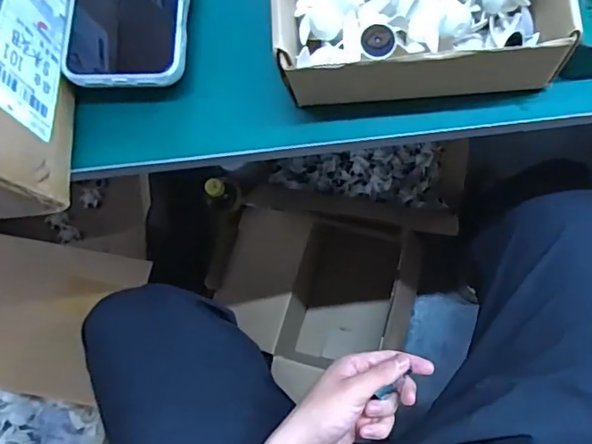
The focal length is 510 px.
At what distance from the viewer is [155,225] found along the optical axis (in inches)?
37.38

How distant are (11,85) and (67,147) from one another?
6.2cm

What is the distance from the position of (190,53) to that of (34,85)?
110 mm

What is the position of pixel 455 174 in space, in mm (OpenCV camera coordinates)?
(307, -91, 928)

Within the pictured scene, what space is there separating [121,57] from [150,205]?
0.474 meters

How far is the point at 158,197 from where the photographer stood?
3.097 ft

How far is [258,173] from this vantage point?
3.309 ft

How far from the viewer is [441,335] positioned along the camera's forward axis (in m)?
1.017

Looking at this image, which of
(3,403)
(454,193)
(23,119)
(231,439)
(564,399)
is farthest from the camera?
(454,193)

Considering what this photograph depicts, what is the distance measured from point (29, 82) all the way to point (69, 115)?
42 millimetres

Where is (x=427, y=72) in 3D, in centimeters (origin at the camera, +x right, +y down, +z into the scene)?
(10.5, -11.8, 38.7)

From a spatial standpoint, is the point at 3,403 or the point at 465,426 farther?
the point at 3,403

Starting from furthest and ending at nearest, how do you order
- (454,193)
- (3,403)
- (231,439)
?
(454,193), (3,403), (231,439)

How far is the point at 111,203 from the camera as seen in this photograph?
1215 mm

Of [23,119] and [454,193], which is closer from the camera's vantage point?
[23,119]

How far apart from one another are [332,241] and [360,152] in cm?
20.3

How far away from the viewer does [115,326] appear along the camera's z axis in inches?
22.33

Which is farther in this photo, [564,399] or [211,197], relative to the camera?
[211,197]

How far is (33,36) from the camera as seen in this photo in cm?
36.5

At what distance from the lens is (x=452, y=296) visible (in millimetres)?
1023

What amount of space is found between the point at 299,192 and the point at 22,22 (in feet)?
2.156

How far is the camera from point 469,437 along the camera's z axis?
44.0 centimetres

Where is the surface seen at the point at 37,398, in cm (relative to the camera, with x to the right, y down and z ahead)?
(-35.0, 24.9, 79.6)
